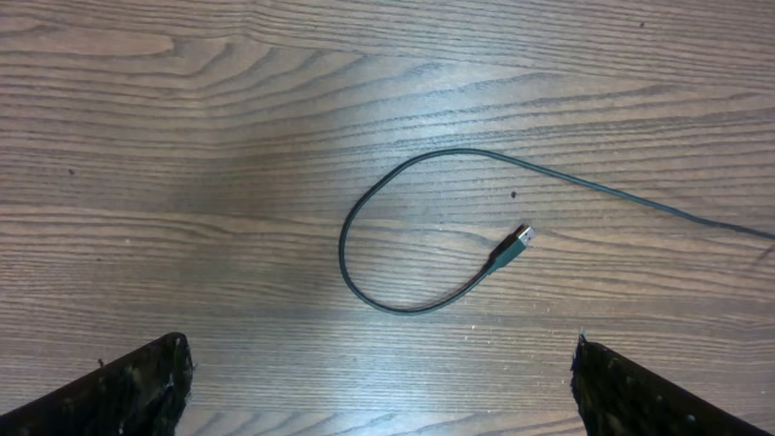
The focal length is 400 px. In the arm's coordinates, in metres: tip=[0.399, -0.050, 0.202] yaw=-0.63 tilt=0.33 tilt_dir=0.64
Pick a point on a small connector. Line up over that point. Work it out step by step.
Small connector: pixel (517, 240)
Going straight down, the gripper lands at: (360, 224)
Gap right in the image ≈ 0.125 m
Gap up in the image ≈ -0.013 m
Image right, in the arm's axes = (cos(yaw), sin(yaw)) = (cos(-0.63), sin(-0.63)) = (0.808, -0.589)
Image up, in the arm's axes = (-sin(yaw), cos(yaw)) = (0.589, 0.808)
Move = gap right × image right + gap up × image up = 0.125 × (0.808, -0.589) + (-0.013) × (0.589, 0.808) = (0.093, -0.084) m
Target = tip + move = (0.399, -0.050) + (0.093, -0.084) = (0.492, -0.134) m
Length of the move = √(0.093² + (-0.084)²) = 0.125 m
Lined up before moving (within 0.02 m)? 0.125 ≥ 0.02, so no
